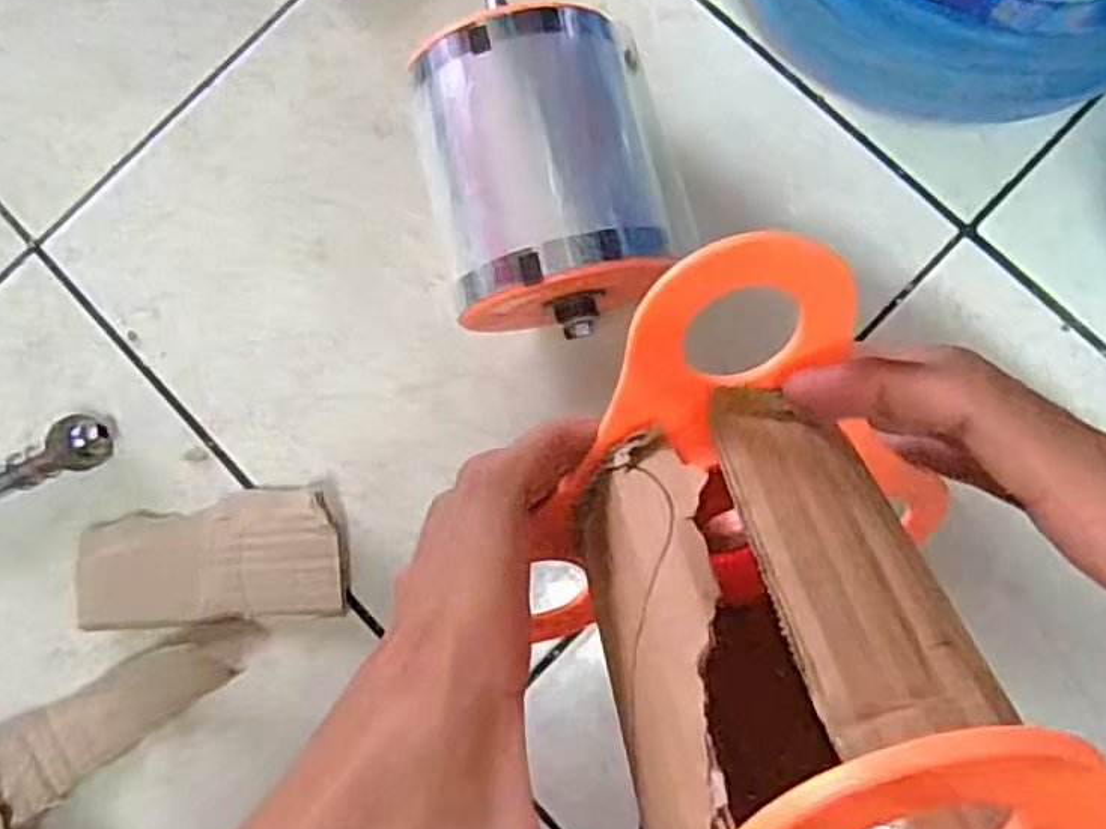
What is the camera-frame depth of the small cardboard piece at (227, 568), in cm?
48.8
